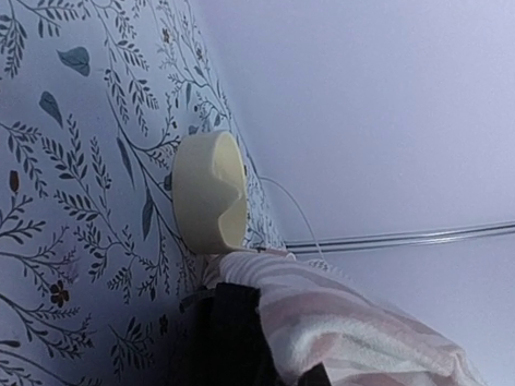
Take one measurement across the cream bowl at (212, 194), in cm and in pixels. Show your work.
Physical span ≈ 11.5 cm
Opposite edges: (209, 133), (209, 254)
Span in the image = 254 − 133 = 121 px
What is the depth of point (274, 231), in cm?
84.2
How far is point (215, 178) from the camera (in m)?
0.315
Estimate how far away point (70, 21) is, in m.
0.181
